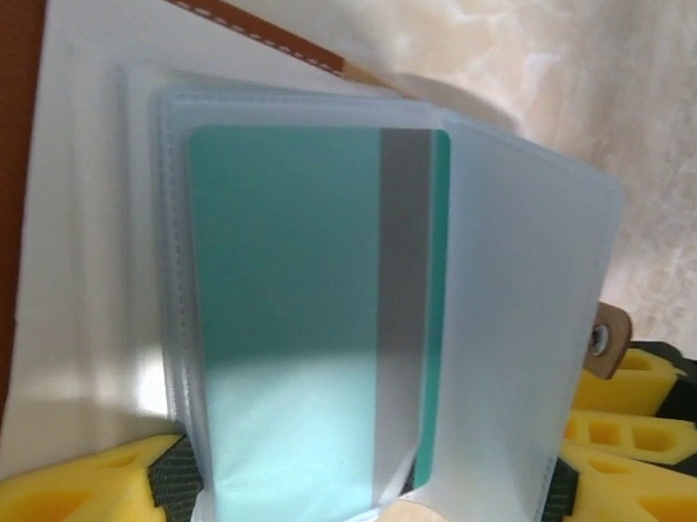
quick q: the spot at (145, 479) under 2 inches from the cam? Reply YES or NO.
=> NO.
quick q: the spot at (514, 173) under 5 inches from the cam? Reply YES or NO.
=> YES.
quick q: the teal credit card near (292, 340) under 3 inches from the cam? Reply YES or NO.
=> NO.
